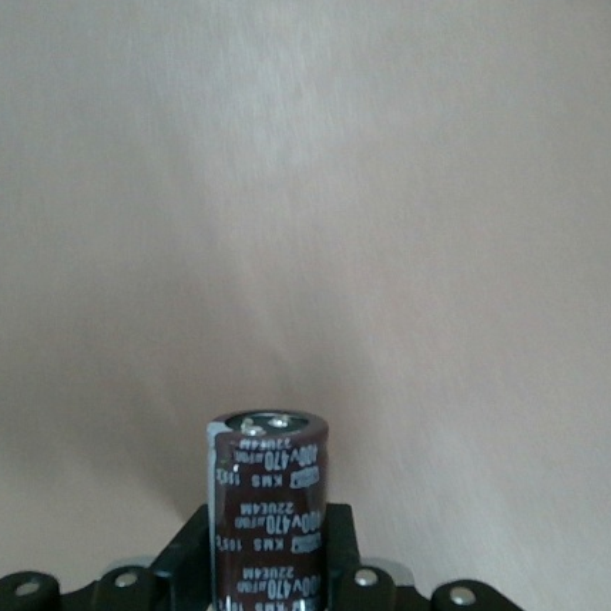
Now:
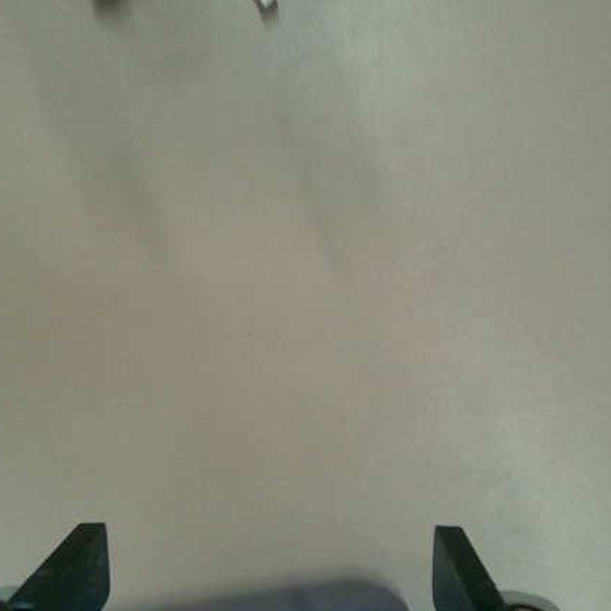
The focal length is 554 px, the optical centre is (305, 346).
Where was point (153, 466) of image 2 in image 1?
out of view
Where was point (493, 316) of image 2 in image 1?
out of view
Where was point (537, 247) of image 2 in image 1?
out of view
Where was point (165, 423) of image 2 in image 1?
out of view
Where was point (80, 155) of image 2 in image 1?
[207, 218]
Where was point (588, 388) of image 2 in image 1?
out of view
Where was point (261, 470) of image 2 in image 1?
out of view
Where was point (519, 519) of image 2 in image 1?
out of view
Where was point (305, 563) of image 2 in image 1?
out of view
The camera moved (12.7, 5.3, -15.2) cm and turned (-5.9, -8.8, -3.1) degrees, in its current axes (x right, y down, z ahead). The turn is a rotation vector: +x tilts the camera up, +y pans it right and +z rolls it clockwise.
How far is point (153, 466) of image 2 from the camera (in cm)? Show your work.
Same point in image 1: out of view, so can't triangulate
Depth by eye: about 34.5 cm
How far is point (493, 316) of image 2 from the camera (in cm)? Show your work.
Same point in image 1: out of view, so can't triangulate
Depth by eye: about 30.0 cm
